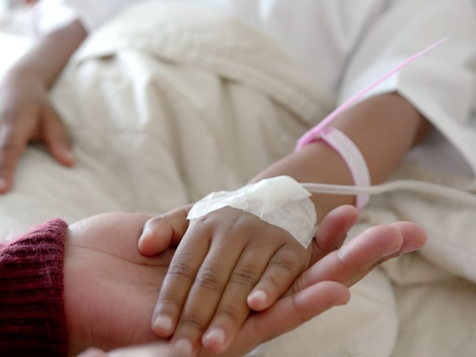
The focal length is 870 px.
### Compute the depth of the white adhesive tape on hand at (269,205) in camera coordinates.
0.43 m.

